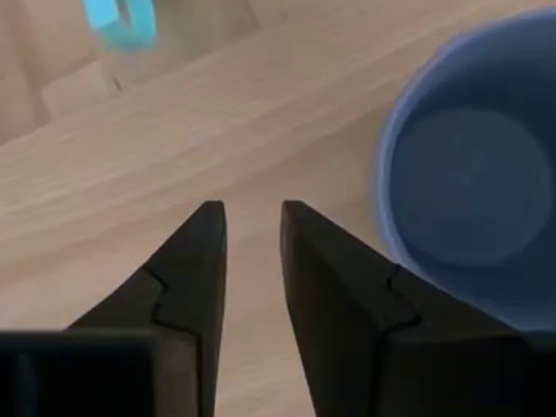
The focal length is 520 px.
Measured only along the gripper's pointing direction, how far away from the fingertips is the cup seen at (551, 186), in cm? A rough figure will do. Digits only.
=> 8
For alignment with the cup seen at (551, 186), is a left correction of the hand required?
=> no
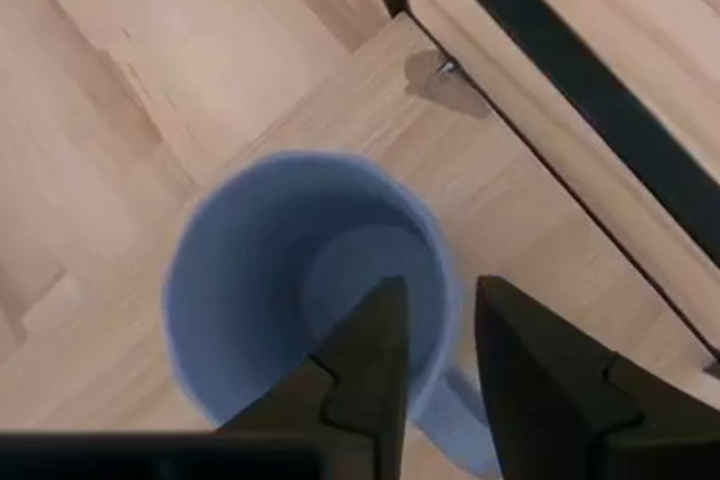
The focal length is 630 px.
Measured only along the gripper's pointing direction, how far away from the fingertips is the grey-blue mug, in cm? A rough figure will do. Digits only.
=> 13
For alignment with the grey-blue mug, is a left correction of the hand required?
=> yes
